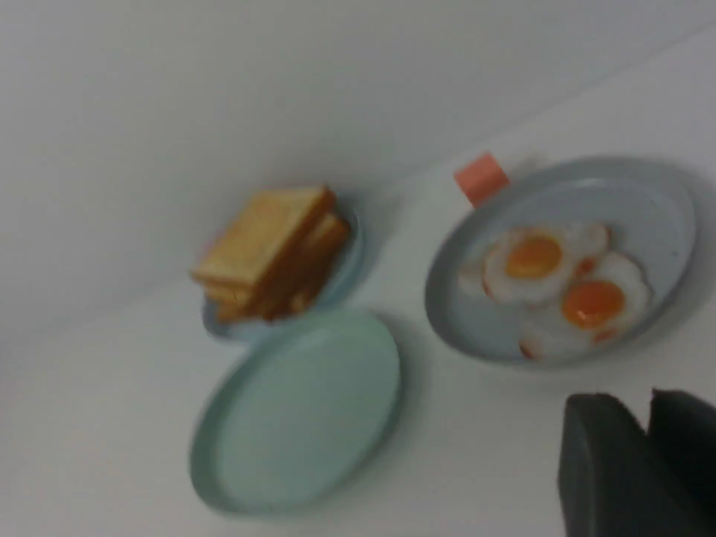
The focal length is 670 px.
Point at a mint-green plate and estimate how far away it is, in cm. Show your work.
Location: (297, 410)
Edge pixels: (217, 509), (383, 322)
Apparent span = √((383 - 217)² + (509 - 322)²) = 250 px
Real span ≈ 18.1 cm
Depth = focal length × real span / apparent span = 670 × 18.1 / 250 = 48.5 cm
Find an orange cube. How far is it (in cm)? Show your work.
Location: (480, 177)
Edge pixels: (462, 192), (499, 167)
Apparent span = √((499 - 462)² + (192 - 167)²) = 45 px
Real span ≈ 3.4 cm
Depth = focal length × real span / apparent span = 670 × 3.4 / 45 = 50.6 cm
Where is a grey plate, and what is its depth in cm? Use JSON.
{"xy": [658, 216], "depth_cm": 44.5}
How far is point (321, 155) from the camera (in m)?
0.669
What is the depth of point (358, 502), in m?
0.439
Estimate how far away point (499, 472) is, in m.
0.398
